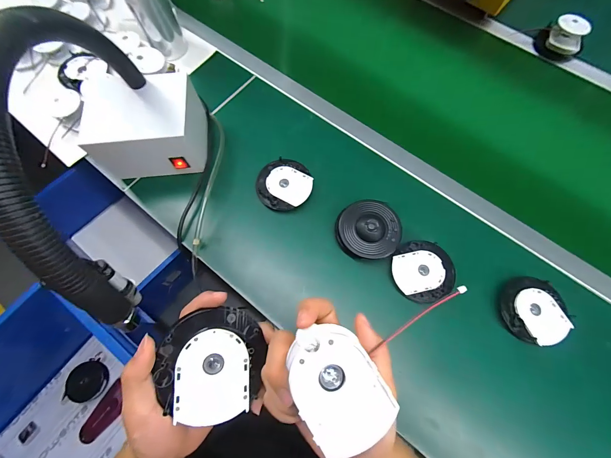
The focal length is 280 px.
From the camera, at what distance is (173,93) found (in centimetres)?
44.4

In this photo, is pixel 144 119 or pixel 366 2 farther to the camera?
pixel 366 2

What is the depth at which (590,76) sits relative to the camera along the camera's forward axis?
24.76 inches

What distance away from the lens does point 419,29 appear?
0.794 m

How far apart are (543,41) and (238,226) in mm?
800

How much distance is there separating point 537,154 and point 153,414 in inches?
39.64

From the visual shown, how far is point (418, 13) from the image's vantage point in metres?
0.773

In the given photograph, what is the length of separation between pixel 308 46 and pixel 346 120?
0.544m

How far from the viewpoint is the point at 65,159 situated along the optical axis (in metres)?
0.527

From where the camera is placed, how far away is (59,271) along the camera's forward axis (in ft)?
0.730

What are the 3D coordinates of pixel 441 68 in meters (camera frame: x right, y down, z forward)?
(0.395, -0.469, 0.810)

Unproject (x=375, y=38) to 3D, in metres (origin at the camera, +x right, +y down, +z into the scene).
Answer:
(0.211, -0.577, 0.844)

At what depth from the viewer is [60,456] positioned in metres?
0.724

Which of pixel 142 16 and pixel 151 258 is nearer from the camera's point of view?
pixel 142 16

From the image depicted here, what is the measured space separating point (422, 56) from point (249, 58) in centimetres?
53.8

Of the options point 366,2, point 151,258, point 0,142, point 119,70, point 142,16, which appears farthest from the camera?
point 151,258

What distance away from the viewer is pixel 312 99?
1.833ft

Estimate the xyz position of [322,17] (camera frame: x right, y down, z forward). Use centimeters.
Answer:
(5.1, -63.9, 84.0)

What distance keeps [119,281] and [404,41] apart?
3.104 ft

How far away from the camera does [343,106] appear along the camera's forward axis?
3.152 ft

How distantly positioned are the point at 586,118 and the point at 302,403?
0.898 metres

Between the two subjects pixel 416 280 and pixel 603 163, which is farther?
pixel 603 163

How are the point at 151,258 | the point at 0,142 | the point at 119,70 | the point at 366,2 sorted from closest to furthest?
the point at 0,142, the point at 119,70, the point at 366,2, the point at 151,258
